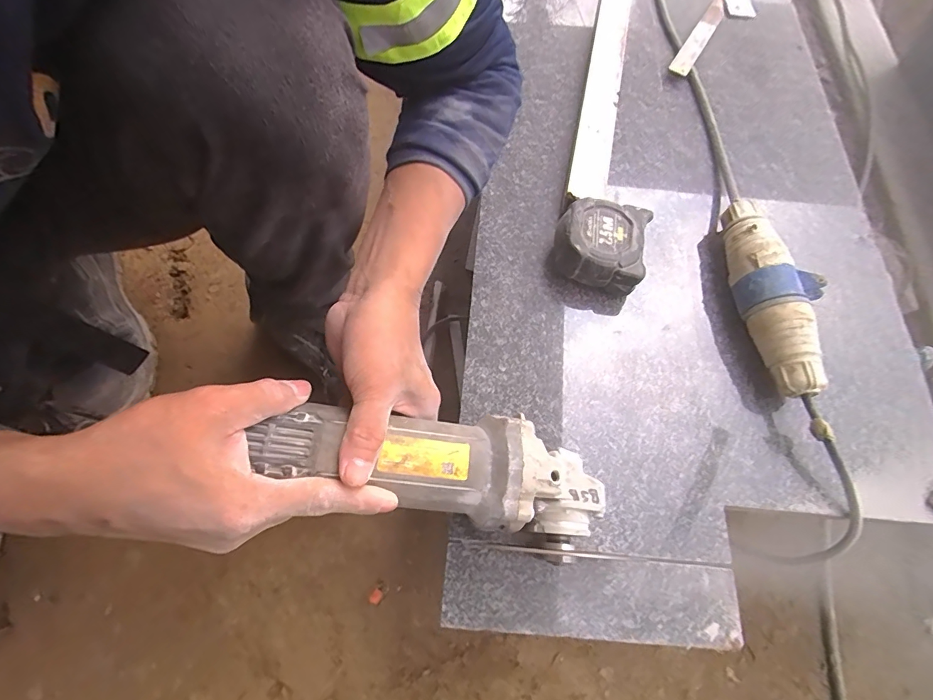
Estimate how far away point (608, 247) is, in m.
0.38
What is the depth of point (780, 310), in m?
0.37
